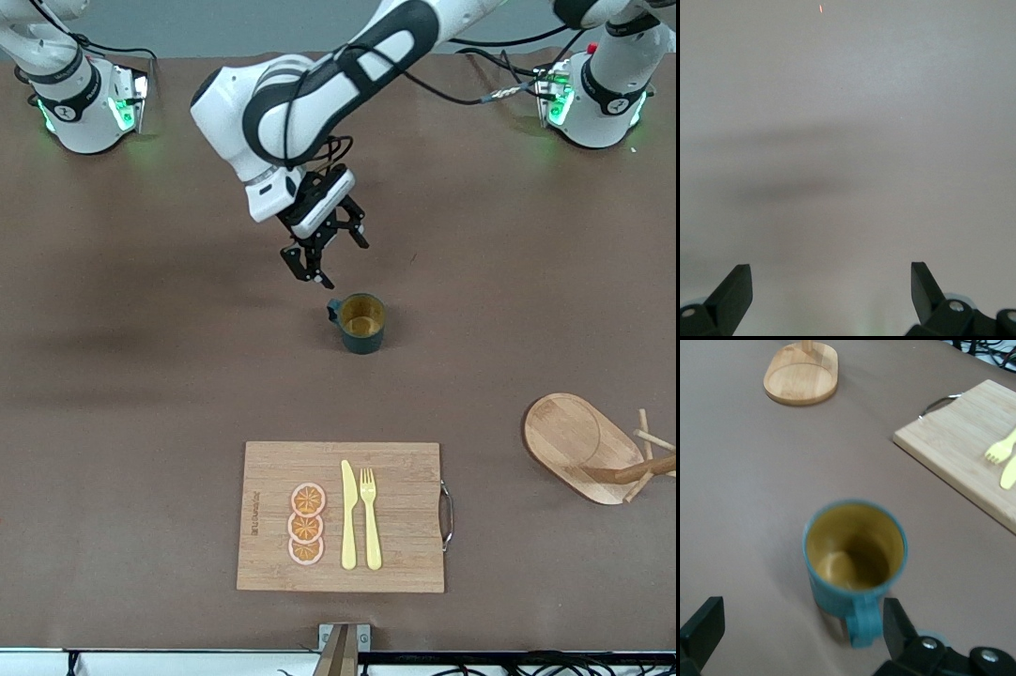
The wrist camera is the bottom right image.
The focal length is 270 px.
axial distance tip to the cup at (853, 555) ... 14.5 cm.
the cup at (853, 555) L-R distance from jaws ... Right by 4.8 cm.
